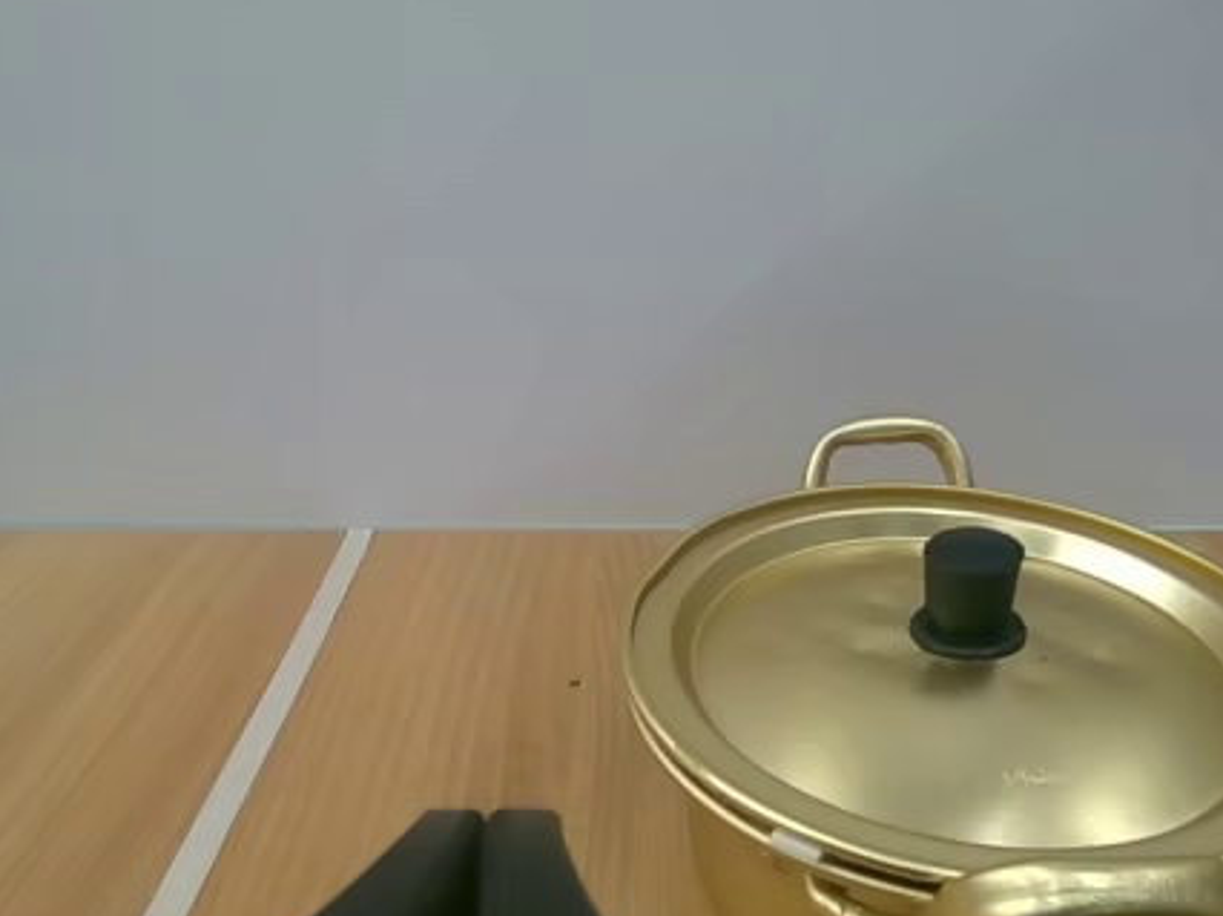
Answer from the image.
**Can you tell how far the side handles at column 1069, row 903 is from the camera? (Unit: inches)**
About 8.0 in.

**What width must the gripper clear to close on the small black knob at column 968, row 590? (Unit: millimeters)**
Just about 20 mm.

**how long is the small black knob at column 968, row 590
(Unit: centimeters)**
Roughly 3.2 cm.

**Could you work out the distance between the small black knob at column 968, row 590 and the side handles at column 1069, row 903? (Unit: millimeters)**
Best guess: 81 mm.

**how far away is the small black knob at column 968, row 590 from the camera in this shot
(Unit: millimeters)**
260 mm, roughly.

